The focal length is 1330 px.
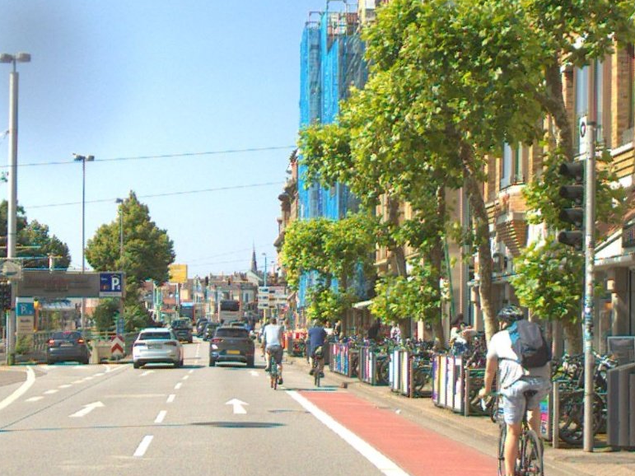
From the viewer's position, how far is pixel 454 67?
65.0ft

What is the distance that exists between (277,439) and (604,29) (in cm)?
755

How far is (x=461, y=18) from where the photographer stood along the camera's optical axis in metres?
19.9

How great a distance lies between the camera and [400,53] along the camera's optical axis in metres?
21.8

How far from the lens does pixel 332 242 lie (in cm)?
5594

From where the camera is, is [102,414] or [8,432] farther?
[102,414]

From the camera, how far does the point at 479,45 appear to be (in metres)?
19.9

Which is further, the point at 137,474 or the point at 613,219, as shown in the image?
the point at 613,219

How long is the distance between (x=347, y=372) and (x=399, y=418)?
56.8 feet

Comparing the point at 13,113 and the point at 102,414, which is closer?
the point at 102,414

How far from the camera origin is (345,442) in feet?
59.8

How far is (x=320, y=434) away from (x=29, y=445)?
4.29 m

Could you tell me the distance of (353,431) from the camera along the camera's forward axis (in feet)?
67.1

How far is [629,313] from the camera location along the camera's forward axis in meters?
28.8

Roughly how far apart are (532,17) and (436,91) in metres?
1.79

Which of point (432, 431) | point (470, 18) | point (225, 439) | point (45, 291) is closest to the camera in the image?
point (225, 439)

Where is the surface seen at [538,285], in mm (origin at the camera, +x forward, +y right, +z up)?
(20732, 3420, -703)

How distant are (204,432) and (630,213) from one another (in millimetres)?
9268

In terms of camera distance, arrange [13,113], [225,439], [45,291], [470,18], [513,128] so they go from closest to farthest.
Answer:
[225,439] < [470,18] < [513,128] < [13,113] < [45,291]

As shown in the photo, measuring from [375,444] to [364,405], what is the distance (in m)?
9.97

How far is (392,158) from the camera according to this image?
2664 centimetres

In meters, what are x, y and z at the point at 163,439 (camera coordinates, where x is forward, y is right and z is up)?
(18.37, -2.15, -2.68)

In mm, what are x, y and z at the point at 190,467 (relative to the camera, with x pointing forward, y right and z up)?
(14704, -1420, -2436)
